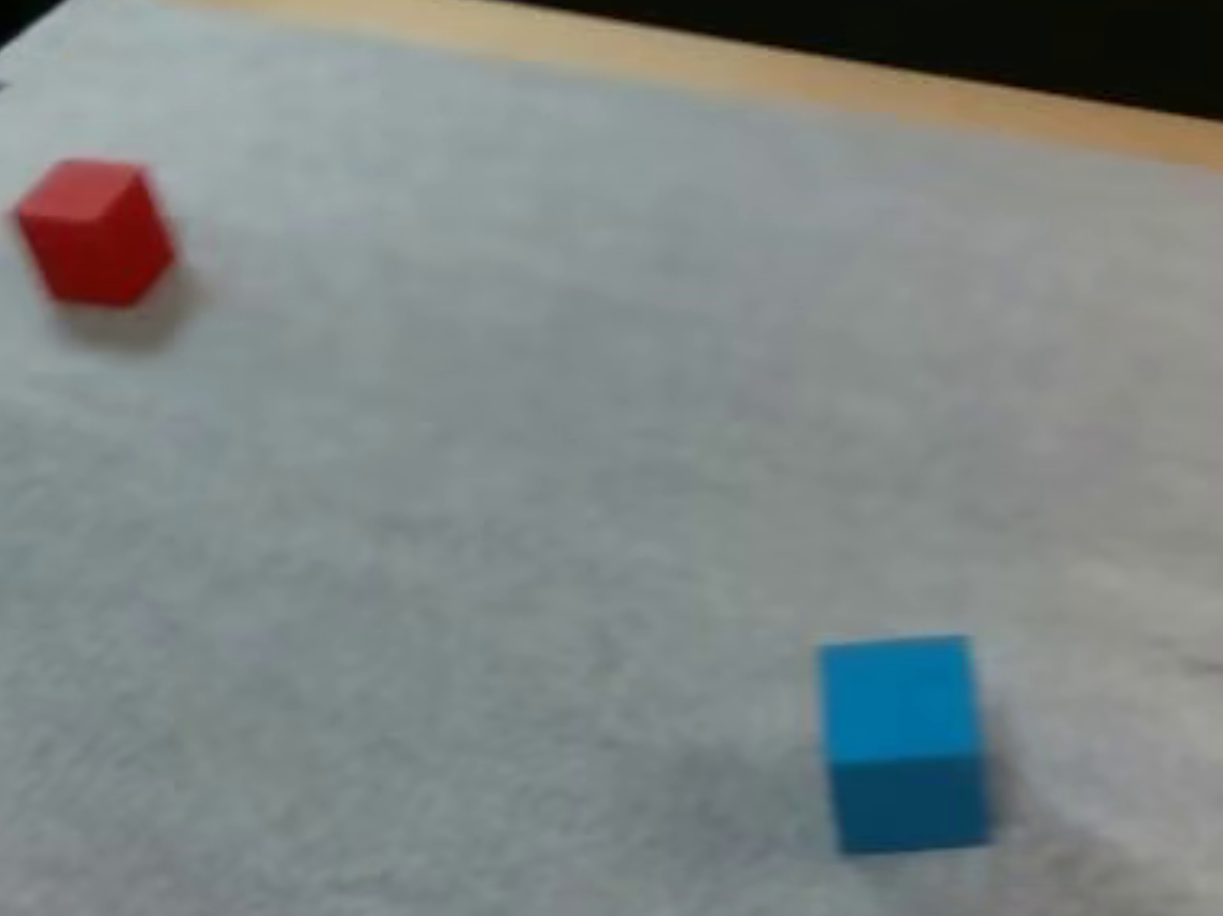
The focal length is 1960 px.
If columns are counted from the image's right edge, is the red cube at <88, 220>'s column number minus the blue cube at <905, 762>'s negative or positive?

positive

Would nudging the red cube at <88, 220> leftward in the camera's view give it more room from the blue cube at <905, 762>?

yes

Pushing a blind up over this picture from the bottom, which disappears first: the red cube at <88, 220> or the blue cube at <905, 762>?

the blue cube

